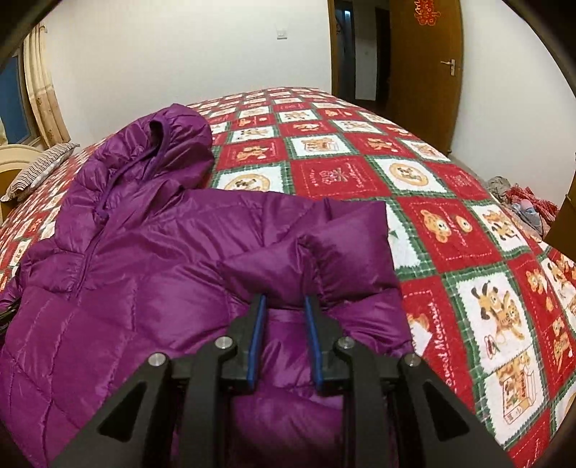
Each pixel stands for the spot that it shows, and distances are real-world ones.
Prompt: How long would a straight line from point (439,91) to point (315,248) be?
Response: It's about 219.9 cm.

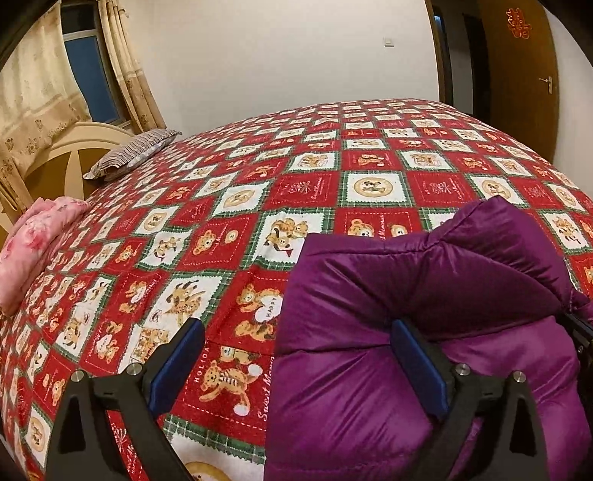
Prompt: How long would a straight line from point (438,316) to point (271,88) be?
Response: It's about 212.4 cm.

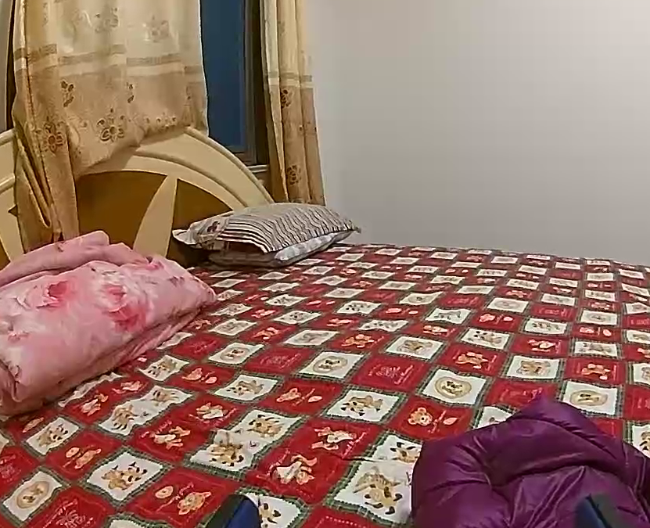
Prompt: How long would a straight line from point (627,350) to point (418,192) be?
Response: It's about 184.8 cm.

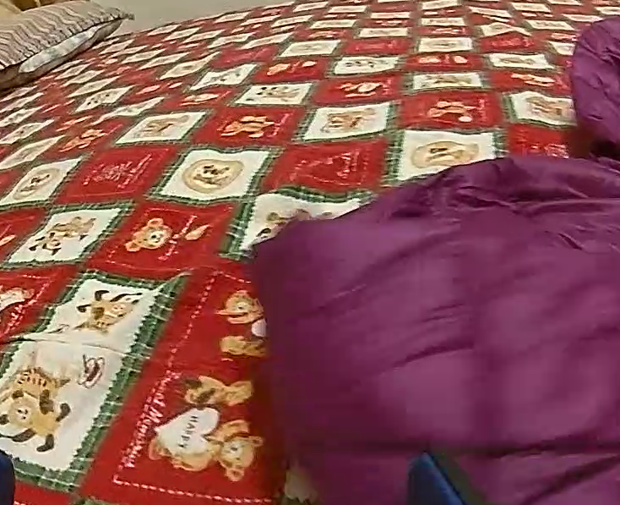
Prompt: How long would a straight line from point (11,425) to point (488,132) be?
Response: It's about 39.2 cm.

